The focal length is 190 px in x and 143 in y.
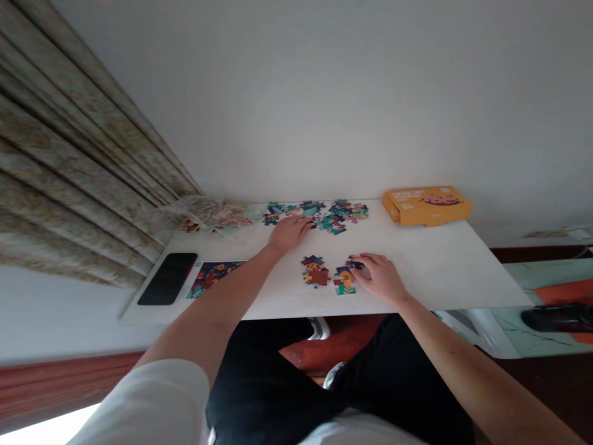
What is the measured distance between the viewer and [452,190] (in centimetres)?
55.8

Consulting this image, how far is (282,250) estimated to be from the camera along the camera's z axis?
47.7 centimetres

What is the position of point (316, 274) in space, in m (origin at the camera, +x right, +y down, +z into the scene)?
(0.052, 0.168, 0.468)

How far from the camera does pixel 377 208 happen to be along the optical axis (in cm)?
61.2

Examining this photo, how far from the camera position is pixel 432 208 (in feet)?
1.708

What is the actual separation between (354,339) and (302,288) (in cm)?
76.6

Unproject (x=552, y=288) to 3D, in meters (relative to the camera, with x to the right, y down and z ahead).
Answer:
(0.972, 0.333, 0.603)

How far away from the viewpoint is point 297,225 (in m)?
0.511

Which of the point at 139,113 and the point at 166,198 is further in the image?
the point at 166,198

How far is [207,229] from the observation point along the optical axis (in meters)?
0.571

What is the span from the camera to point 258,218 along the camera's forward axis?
0.637m

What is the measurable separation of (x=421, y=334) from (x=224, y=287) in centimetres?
35.8

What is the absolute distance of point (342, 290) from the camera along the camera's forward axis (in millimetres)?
439

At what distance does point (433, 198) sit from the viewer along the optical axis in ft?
1.775

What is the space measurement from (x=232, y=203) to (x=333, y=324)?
0.929m

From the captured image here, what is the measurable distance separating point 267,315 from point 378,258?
11.71 inches

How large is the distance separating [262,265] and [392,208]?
427 millimetres

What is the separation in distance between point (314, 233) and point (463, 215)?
0.460 m

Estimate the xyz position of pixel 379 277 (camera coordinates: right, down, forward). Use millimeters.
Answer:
(179, 159, 394)
